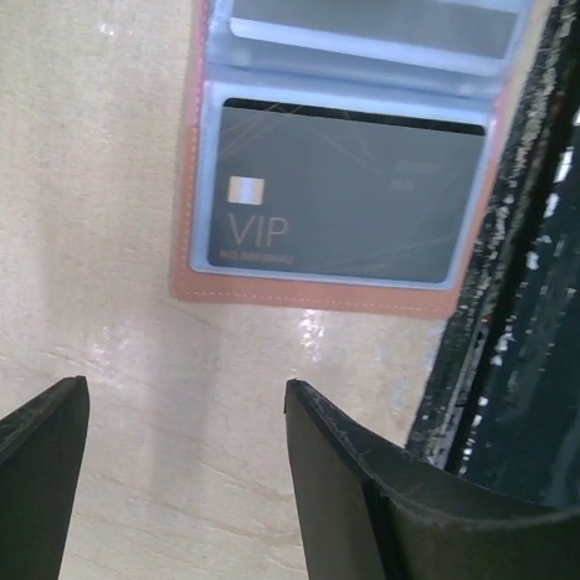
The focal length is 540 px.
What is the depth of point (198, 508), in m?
0.220
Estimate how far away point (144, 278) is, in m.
0.187
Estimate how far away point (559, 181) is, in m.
0.186
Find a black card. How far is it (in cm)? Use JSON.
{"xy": [342, 195], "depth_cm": 17.2}
